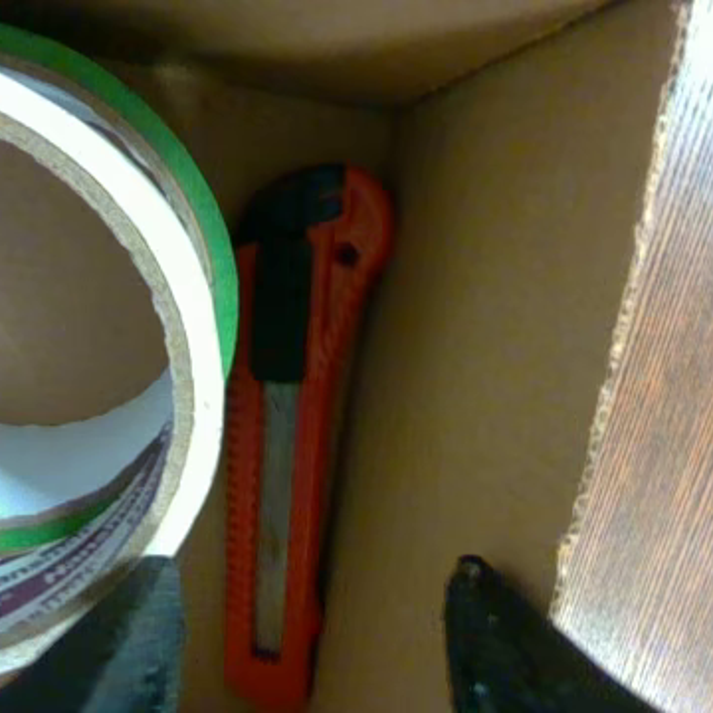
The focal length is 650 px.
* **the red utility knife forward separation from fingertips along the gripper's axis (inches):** 3
